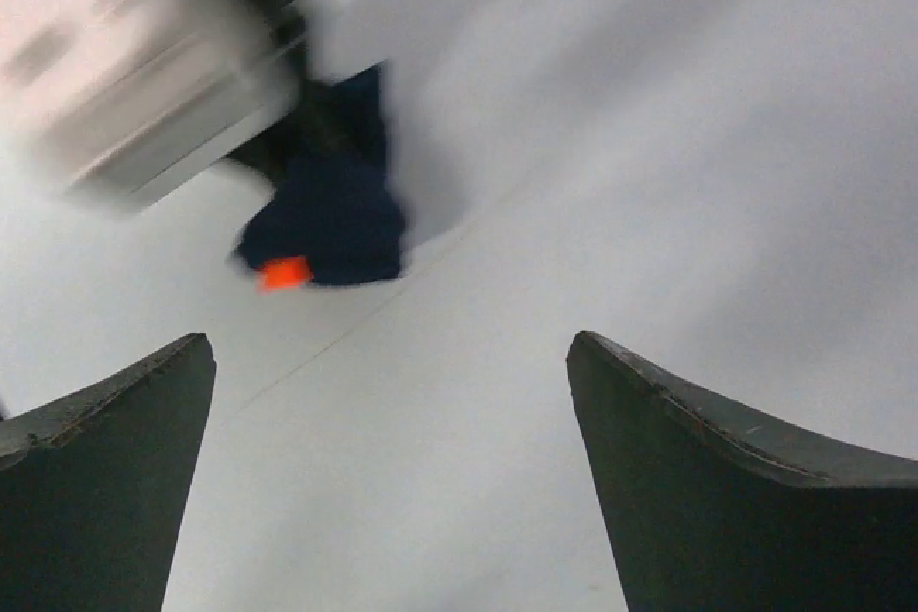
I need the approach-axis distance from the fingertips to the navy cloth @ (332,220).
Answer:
Something like 9 centimeters.
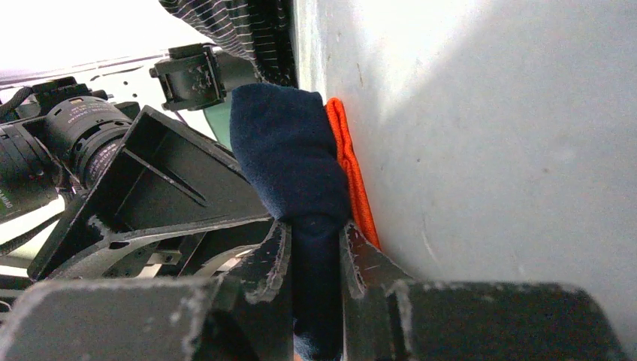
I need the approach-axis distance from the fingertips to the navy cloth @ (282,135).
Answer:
Something like 1 centimeter.
